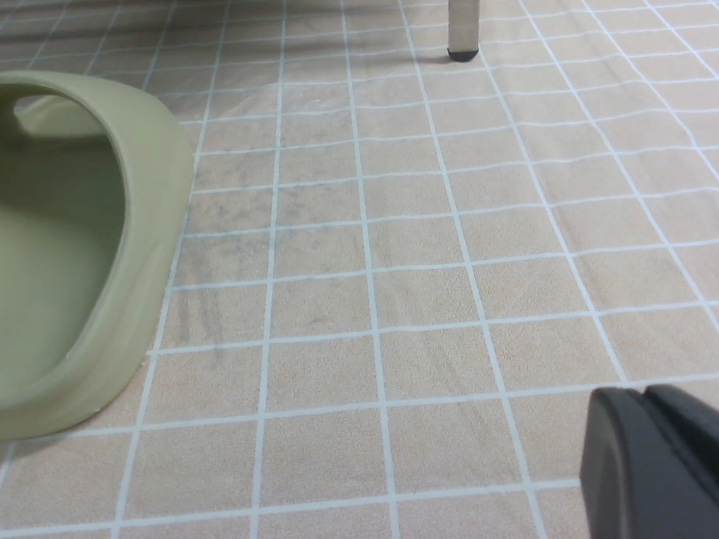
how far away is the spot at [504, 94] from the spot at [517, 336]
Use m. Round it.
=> Around 0.21 meters.
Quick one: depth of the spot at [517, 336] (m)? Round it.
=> I'd estimate 0.30 meters.
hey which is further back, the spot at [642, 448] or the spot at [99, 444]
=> It's the spot at [99, 444].
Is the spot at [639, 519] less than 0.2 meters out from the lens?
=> yes
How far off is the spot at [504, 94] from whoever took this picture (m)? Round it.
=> Its depth is about 0.45 meters.
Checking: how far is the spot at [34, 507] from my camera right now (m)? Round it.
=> 0.25 meters.
